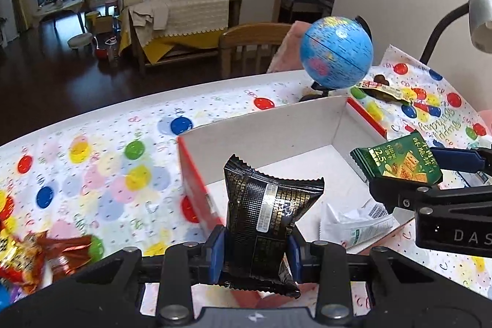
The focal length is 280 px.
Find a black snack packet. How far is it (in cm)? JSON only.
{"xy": [269, 211], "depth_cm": 13.4}
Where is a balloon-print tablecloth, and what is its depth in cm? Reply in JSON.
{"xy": [111, 156], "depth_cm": 41.7}
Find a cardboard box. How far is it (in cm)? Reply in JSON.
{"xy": [295, 137], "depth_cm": 42.8}
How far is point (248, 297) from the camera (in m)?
0.23
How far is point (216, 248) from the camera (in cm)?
11.5
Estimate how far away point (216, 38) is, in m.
1.88
